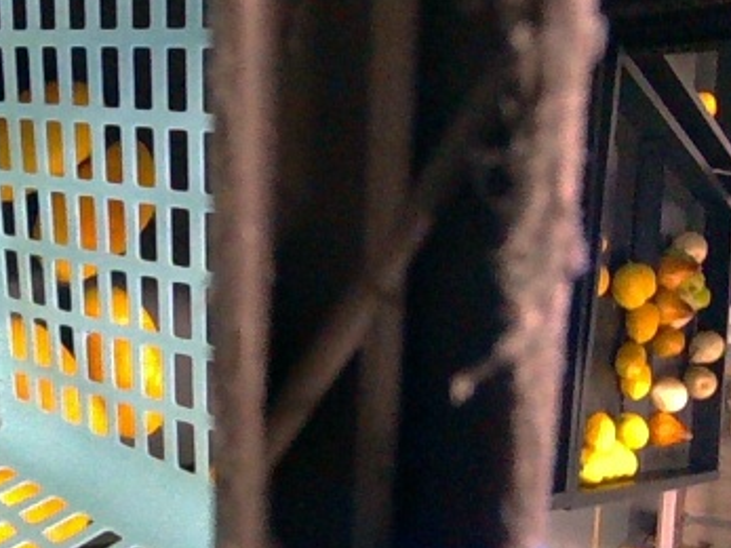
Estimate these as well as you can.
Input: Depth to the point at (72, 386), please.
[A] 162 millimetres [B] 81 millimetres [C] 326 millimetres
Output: [C]
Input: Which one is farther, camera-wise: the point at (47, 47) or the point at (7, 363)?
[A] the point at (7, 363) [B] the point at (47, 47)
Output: [A]
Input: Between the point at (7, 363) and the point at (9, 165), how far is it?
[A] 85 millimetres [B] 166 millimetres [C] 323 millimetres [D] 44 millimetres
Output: [A]
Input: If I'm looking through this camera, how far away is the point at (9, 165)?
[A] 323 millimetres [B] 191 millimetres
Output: [A]
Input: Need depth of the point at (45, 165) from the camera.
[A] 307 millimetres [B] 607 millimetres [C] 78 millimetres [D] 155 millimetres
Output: [A]
